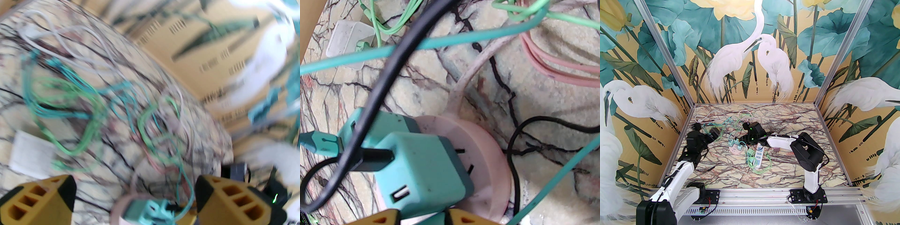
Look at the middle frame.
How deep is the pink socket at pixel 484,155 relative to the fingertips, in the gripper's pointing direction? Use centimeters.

~3.1 centimeters

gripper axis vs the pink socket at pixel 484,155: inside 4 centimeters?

yes

